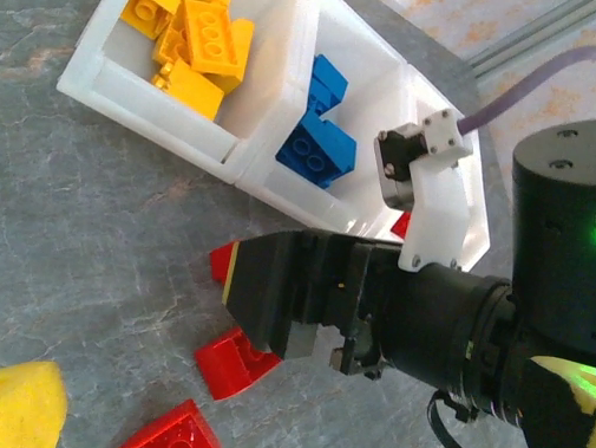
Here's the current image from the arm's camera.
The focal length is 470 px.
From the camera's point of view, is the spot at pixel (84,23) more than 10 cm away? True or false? true
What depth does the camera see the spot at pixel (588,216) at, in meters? I'd estimate 0.131 m.
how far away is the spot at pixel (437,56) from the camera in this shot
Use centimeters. 69.9 cm from the camera.
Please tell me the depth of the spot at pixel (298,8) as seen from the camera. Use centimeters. That's 33.4 cm.
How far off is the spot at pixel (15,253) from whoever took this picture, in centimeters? 23.1 cm, roughly.
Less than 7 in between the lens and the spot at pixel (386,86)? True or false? false
